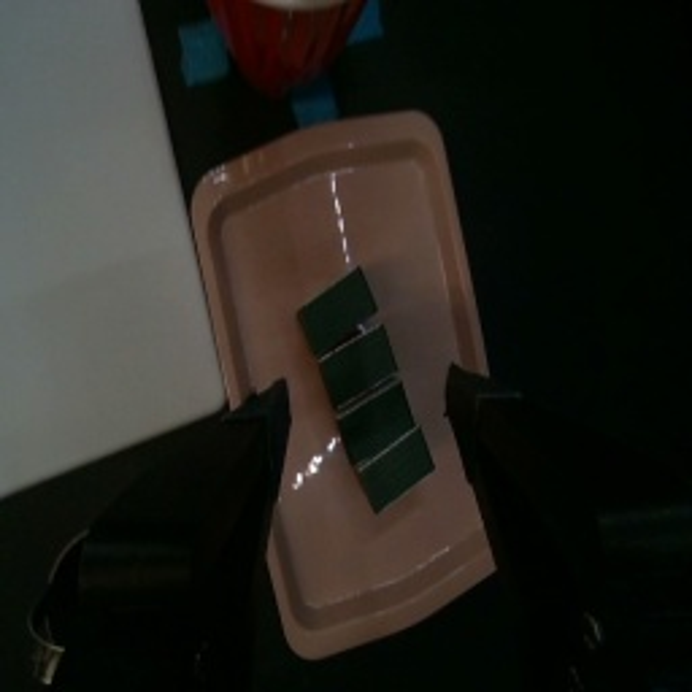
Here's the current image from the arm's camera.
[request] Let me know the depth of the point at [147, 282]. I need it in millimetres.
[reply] 223 millimetres
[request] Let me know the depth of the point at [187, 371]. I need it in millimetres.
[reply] 234 millimetres
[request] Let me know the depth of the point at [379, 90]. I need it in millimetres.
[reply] 246 millimetres
